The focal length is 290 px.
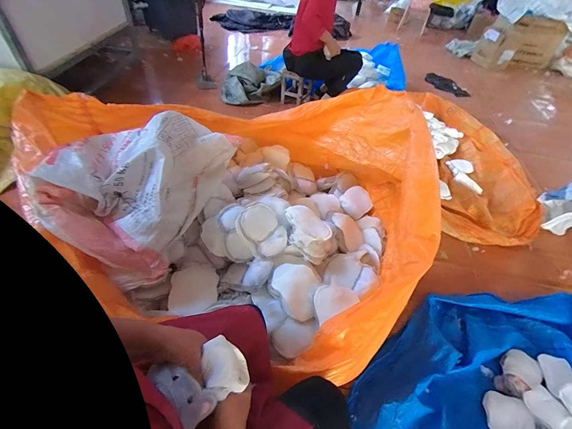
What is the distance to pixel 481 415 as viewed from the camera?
89.4 centimetres

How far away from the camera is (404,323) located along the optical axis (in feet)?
3.59

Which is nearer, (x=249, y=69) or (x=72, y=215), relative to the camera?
(x=72, y=215)

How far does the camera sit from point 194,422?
1.420 feet

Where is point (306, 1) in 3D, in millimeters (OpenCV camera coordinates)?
(117, -1192, 1610)

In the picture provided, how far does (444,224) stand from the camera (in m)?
1.42

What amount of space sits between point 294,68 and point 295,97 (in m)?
0.23

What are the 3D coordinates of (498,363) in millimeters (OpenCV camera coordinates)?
(738, 518, 1001)

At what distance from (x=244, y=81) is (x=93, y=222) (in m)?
1.58

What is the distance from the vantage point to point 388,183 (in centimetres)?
128.2

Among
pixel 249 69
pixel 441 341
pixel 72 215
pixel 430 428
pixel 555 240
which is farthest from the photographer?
pixel 249 69

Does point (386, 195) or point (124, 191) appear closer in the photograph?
point (124, 191)

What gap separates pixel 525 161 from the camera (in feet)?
6.76

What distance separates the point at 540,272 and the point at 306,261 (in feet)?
3.82

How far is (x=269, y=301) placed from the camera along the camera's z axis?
2.784ft

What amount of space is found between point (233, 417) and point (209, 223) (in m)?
0.54

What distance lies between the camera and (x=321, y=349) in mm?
711

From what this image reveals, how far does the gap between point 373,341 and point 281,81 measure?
1.87 meters

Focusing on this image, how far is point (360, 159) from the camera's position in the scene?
3.971 feet

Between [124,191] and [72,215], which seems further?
[124,191]

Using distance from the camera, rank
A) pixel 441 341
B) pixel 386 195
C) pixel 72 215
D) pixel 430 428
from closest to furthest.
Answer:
pixel 72 215, pixel 430 428, pixel 441 341, pixel 386 195

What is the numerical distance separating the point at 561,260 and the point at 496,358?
72.9 cm

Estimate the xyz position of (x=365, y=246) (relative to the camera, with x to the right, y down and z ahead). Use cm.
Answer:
(28.9, 11.6, 105.3)
